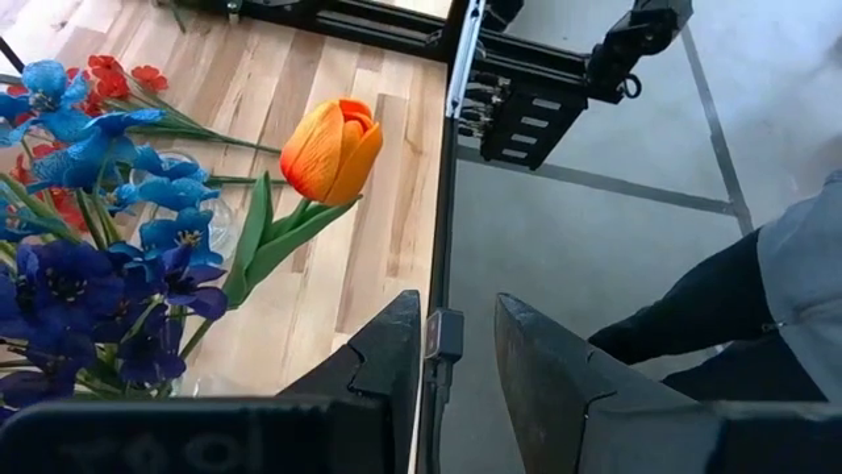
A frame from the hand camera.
Input: If the photo were rotated a quarter turn clockwise, would the broad green leaf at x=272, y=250 end up nearer the bottom or top?
Output: Top.
Input: Turning the camera which way, left or right, would fail to move the broad green leaf toward the centre of the frame?
Output: Right.
